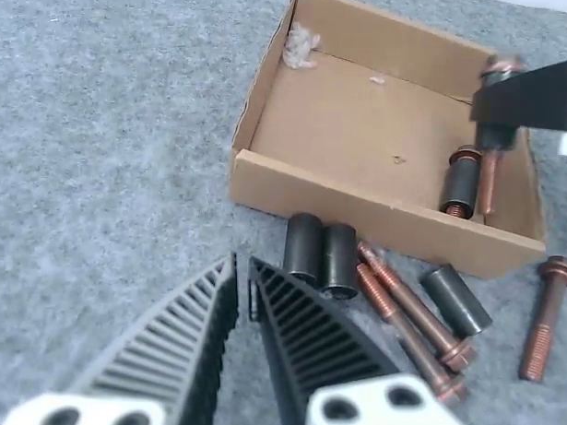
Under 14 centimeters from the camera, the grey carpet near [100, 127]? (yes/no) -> No
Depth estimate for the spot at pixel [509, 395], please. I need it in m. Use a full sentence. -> The distance between the lens and the spot at pixel [509, 395] is 0.197 meters.
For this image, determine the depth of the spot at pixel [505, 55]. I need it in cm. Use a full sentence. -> Looking through the camera, the spot at pixel [505, 55] is about 19.7 centimeters away.
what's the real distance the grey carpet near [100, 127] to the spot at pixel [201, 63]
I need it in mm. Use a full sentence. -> As the crow flies, the grey carpet near [100, 127] to the spot at pixel [201, 63] is 84 millimeters.
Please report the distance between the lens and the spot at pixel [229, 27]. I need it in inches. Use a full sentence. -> Along the camera's viewing axis, the spot at pixel [229, 27] is 12.1 inches out.
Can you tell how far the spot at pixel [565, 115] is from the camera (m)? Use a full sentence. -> The estimated depth of the spot at pixel [565, 115] from the camera is 0.143 meters.
